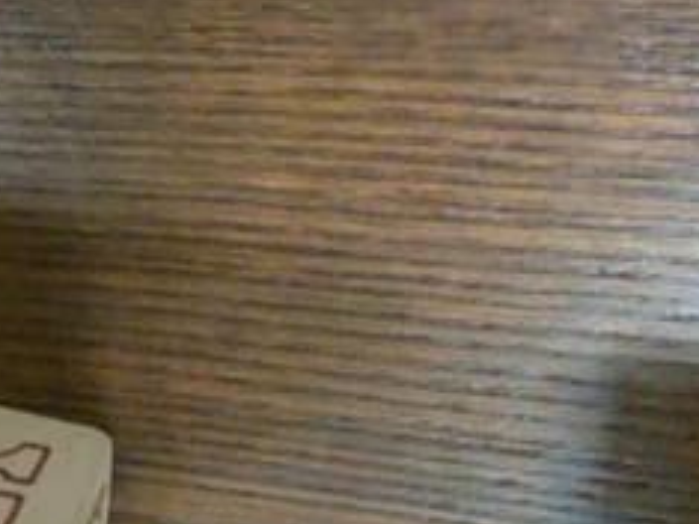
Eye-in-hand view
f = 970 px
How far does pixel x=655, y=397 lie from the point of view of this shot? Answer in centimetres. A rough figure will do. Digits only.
10
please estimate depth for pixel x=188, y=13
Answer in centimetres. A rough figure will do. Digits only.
8
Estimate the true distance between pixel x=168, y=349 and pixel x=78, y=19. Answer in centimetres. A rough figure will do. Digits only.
3
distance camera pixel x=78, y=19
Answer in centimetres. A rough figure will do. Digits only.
8
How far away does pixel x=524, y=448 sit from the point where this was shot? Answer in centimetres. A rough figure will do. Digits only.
10
